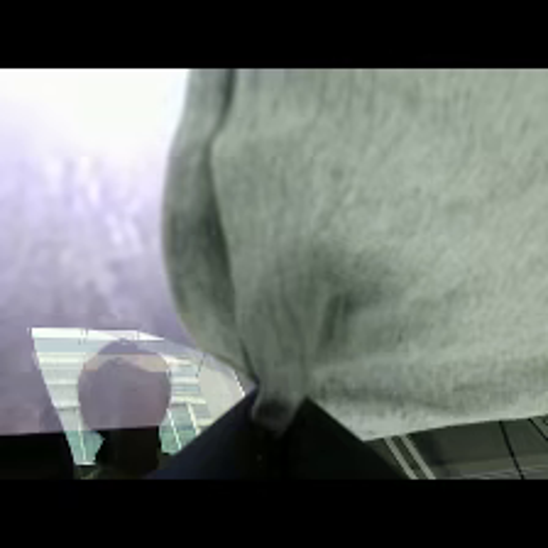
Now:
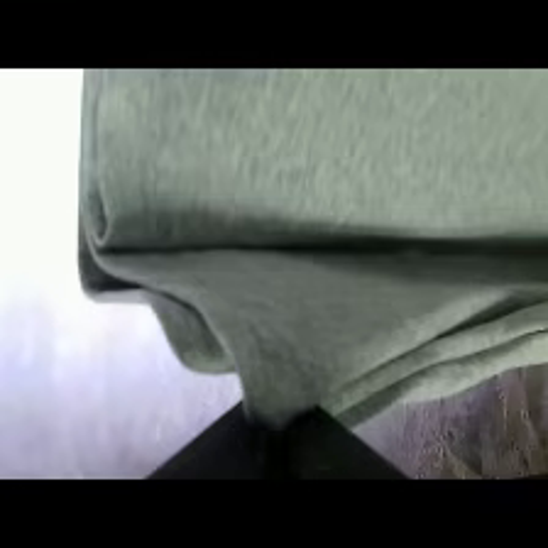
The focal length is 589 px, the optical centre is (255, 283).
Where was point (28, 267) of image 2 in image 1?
out of view
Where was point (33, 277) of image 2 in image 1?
out of view
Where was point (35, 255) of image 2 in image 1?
out of view
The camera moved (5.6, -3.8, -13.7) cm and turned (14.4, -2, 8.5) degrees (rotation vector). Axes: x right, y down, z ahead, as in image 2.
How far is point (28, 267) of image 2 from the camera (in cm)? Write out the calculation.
Same point in image 1: out of view, so can't triangulate
Depth by eye ≈ 24.1 cm
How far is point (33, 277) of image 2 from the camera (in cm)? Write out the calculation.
Same point in image 1: out of view, so can't triangulate
Depth by eye ≈ 24.3 cm
